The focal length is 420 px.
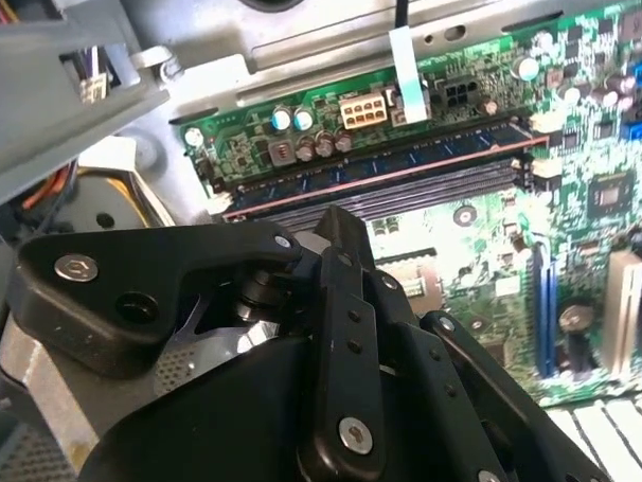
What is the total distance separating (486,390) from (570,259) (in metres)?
0.164

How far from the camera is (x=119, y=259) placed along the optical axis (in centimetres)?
7.7

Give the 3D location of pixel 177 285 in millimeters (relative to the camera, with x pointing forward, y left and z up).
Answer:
(78, 27, -8)

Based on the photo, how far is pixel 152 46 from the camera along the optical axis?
7.43 inches

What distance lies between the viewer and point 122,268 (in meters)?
0.075

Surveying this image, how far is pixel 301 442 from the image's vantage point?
6.4 centimetres

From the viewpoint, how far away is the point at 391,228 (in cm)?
21.9

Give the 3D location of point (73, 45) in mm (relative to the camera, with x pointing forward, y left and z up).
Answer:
(137, 81, 64)

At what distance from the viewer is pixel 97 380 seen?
6.5cm

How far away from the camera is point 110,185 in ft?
0.722

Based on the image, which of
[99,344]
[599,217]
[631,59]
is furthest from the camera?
[599,217]

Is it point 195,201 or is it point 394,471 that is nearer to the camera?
point 394,471

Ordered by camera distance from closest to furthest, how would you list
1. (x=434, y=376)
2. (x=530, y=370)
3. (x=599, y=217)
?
(x=434, y=376), (x=599, y=217), (x=530, y=370)

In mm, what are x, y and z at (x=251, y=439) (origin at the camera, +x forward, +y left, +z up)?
(63, 10, -30)

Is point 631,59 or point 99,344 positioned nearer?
point 99,344

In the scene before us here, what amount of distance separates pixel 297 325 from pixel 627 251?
0.683ft

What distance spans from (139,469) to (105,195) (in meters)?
0.201

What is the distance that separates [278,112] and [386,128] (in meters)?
0.049

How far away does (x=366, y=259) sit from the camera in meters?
0.133

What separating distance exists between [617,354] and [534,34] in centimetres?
19.1

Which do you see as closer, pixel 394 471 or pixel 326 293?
pixel 394 471

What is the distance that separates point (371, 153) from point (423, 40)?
0.053 m

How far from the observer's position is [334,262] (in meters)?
0.116
